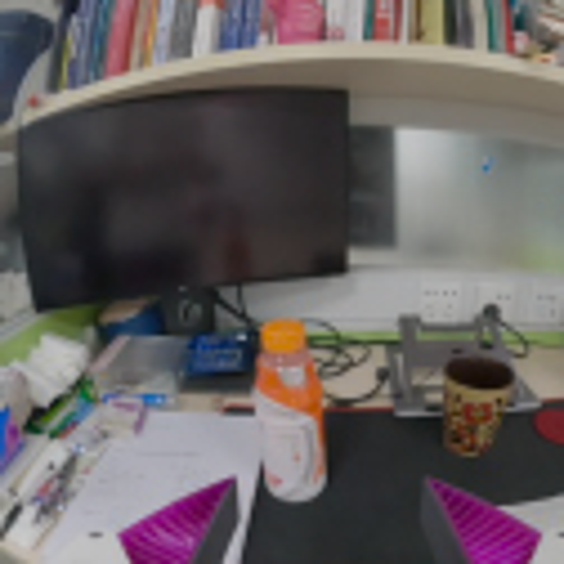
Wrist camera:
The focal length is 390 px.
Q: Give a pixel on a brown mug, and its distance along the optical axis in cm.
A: 481,405, 36.9 cm
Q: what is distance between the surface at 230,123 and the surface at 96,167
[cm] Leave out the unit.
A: 22.0
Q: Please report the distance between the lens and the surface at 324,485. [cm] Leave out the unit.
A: 38.5
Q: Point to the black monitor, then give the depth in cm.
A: 181,190, 58.4 cm
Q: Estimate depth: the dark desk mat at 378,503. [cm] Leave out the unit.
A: 35.0
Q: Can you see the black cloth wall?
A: No.
